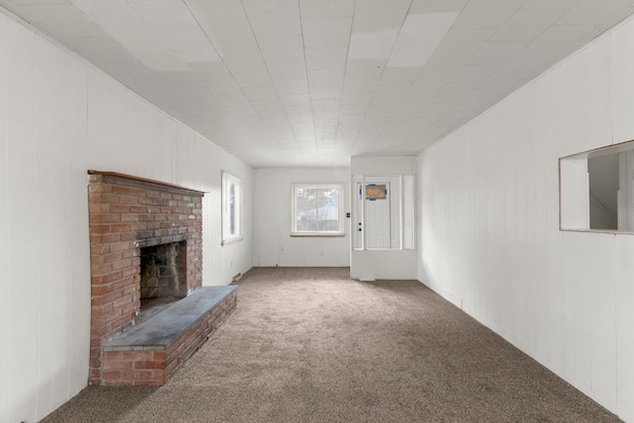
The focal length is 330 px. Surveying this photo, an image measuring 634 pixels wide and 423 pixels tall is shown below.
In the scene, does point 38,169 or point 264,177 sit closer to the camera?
point 38,169

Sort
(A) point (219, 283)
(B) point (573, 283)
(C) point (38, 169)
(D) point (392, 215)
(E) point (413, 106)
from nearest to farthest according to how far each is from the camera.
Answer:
(C) point (38, 169) < (B) point (573, 283) < (E) point (413, 106) < (A) point (219, 283) < (D) point (392, 215)

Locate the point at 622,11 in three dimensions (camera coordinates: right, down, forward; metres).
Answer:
(1.73, -1.13, 1.93)

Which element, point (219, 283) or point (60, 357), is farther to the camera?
point (219, 283)

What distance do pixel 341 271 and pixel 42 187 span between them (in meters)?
6.15

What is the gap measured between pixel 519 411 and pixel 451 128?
11.2 ft

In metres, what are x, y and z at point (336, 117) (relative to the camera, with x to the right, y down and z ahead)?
(0.23, -1.11, 3.98)

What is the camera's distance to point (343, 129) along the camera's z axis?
456cm

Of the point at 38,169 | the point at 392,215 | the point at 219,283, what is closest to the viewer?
the point at 38,169

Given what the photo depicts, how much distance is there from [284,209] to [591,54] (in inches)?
262

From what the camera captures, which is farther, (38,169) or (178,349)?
(178,349)

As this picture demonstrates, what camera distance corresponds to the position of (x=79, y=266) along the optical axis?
93.7 inches

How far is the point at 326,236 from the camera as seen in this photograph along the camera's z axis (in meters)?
8.23

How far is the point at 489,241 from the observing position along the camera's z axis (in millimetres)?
3692

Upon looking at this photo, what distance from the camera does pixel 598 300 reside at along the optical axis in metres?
2.24

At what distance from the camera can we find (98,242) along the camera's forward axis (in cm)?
248

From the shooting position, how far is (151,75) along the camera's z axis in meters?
2.77

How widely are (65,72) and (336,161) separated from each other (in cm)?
537

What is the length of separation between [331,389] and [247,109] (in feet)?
9.26

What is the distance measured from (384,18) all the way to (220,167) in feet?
14.3

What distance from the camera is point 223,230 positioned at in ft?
19.5

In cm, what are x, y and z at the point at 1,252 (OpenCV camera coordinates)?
(-173, 22, 182)

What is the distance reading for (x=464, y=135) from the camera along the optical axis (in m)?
4.35
